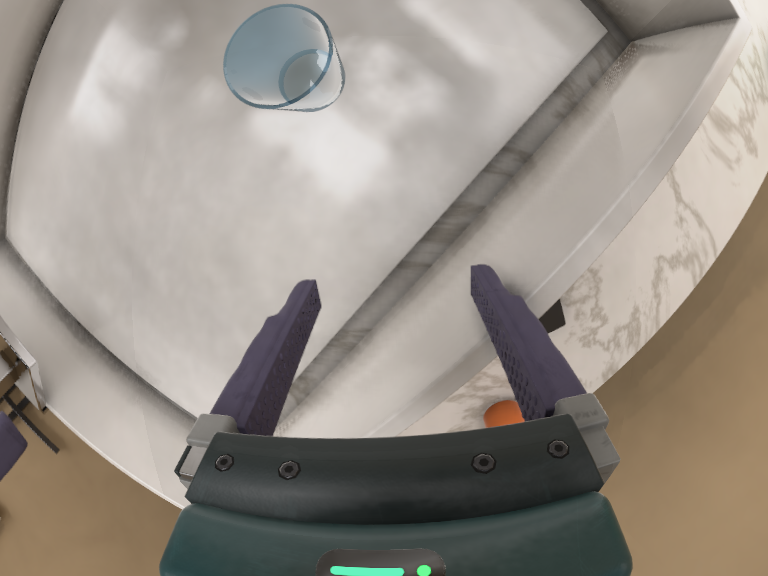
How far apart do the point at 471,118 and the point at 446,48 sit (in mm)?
57

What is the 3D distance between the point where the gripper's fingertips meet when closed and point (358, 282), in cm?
10.2

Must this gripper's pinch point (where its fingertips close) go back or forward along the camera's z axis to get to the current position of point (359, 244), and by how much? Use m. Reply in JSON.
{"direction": "forward", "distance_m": 0.084}

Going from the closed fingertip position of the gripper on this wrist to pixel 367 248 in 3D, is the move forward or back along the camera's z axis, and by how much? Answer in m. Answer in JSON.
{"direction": "forward", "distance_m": 0.085}

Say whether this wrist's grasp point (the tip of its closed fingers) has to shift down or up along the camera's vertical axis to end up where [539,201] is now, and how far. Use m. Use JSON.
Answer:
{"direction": "up", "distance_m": 0.052}

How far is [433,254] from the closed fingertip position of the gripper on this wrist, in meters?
0.108

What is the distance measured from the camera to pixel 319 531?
0.135ft

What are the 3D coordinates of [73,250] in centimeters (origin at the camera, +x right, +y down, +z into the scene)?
(-37.6, -4.5, 25.7)

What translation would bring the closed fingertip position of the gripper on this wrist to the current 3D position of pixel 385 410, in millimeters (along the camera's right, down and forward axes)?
(-4, 74, 14)

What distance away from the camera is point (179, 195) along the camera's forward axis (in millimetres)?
235

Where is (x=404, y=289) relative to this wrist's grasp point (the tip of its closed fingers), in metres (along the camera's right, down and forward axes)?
(0.013, 0.002, 0.113)

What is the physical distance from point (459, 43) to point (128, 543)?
179.3cm

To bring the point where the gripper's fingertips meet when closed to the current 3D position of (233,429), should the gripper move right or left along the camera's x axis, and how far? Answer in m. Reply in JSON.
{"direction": "left", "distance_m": 0.047}

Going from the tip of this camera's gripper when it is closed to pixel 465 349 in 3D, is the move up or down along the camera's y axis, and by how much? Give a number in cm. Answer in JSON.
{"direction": "down", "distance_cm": 3.2}

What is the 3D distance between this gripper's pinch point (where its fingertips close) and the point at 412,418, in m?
0.076

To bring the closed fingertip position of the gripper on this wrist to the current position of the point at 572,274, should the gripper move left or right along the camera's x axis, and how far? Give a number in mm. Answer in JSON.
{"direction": "right", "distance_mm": 82}

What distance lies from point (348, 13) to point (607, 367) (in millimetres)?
447

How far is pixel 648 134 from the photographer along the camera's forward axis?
11.1cm

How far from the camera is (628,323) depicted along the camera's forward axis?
0.959 ft

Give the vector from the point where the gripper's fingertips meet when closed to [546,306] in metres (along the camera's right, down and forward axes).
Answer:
(0.072, 0.010, -0.029)
